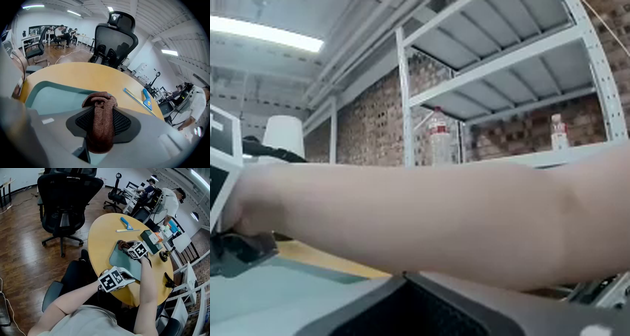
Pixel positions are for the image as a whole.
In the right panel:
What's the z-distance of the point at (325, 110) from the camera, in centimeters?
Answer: 375.4 centimeters
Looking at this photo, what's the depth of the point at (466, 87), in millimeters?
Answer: 1260 millimeters
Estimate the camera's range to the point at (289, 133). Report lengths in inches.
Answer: 24.0 inches
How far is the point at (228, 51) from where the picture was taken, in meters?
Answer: 2.099 meters
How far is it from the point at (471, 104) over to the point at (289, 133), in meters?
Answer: 1.180 meters
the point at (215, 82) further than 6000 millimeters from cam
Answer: Nope
